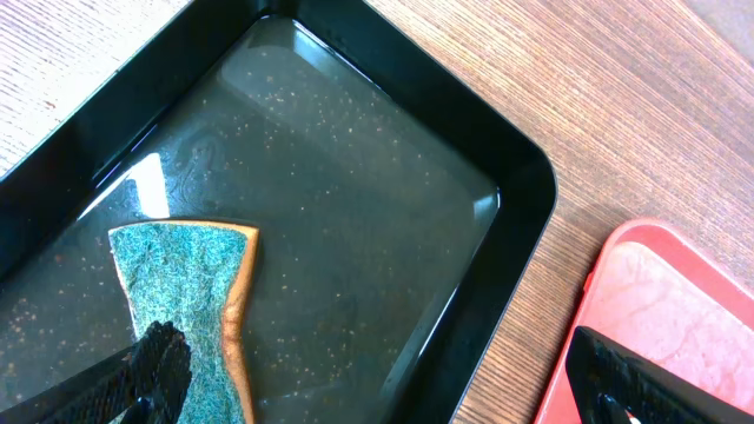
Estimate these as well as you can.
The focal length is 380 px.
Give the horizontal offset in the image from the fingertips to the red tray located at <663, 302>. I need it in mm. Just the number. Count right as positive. 195
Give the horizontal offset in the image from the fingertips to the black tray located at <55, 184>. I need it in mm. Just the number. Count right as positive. -122
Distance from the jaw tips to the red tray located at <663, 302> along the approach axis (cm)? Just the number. 13.4
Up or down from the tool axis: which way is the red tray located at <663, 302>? down
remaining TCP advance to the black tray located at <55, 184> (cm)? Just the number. 6.4
